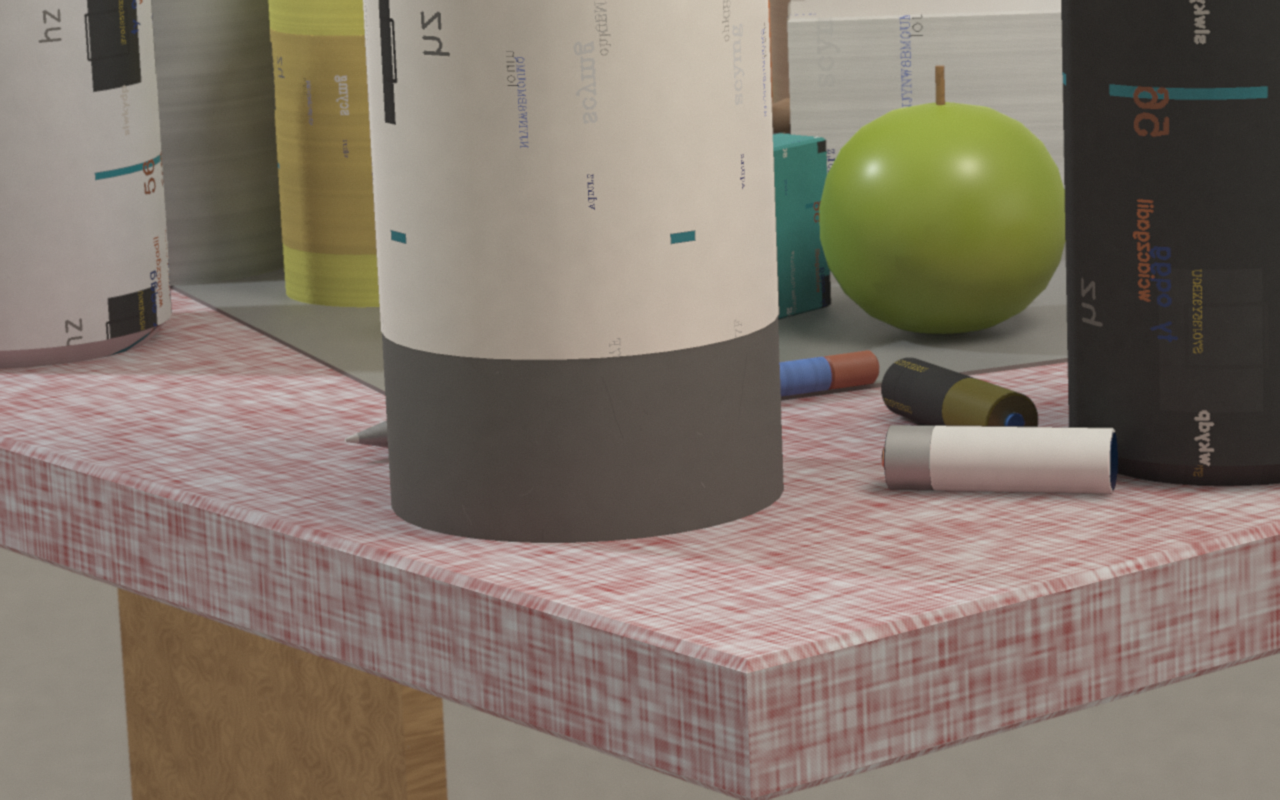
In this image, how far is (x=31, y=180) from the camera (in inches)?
41.38

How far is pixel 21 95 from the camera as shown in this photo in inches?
41.19

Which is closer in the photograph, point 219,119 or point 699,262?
point 699,262

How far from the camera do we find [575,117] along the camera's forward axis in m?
0.836

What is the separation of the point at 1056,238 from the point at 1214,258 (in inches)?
6.86

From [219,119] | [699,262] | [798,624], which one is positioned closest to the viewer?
[798,624]

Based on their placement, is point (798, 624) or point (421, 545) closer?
point (798, 624)

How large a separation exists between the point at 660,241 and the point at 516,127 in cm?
3.9

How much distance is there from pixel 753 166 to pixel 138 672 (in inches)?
75.61

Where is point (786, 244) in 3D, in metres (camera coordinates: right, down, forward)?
(0.040, -0.042, 1.081)

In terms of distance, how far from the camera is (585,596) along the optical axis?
811 mm

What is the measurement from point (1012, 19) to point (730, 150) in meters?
0.341

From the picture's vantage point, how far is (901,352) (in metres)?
1.033

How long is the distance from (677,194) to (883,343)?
0.689 feet

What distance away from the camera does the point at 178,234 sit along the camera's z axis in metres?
1.169

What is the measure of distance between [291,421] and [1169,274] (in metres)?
0.235

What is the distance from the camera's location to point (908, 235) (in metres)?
1.023

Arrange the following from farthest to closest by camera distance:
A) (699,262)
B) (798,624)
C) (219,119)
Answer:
(219,119)
(699,262)
(798,624)

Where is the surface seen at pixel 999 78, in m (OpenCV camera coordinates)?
(0.106, -0.095, 1.181)

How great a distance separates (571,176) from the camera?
33.00 inches

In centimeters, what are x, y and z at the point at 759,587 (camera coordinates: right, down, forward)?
(2.4, 3.8, 81.2)

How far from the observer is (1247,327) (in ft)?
2.844

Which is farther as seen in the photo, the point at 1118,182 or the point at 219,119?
the point at 219,119
